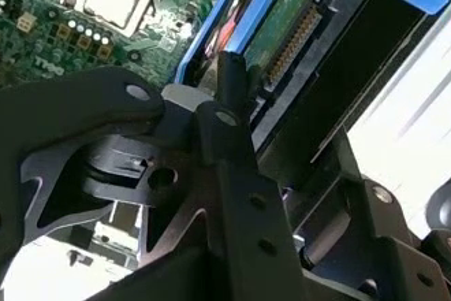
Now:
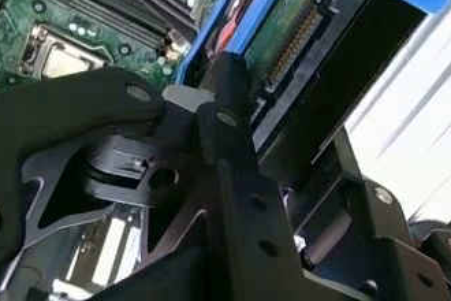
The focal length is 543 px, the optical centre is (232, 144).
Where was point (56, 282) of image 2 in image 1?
[99, 224]
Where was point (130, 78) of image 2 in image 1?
on the gripper
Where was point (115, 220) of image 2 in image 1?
hidden
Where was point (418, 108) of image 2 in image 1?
out of view
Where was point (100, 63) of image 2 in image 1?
out of view
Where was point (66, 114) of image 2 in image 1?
on the gripper
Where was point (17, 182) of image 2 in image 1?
on the gripper
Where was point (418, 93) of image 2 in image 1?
out of view
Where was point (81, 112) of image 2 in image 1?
on the gripper
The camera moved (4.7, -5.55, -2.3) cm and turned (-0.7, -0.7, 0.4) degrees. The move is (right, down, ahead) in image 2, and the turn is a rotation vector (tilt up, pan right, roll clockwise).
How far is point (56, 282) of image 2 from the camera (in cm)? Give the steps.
Match in image 1: (99, 224)
Lens distortion: small
Corrected for the turn = (99, 224) rotated by (0.7, 0.7, -0.4) degrees = (107, 218)
Shift in y = 218 − 282 = -64 px
Pixels from centre = 218 − 144 = 74 px
Depth = (focal length × move down − pixels from centre × move ahead) / shift = (543 × (-5.55) − 74 × (-2.3)) / (-64) = (-3013.65 − (-170.2)) / (-64) = -2843.45 / (-64) = 44.4 cm
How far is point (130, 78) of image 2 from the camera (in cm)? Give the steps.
Match in image 1: it moves with the camera, so can't triangulate
Depth ≈ 11.4 cm
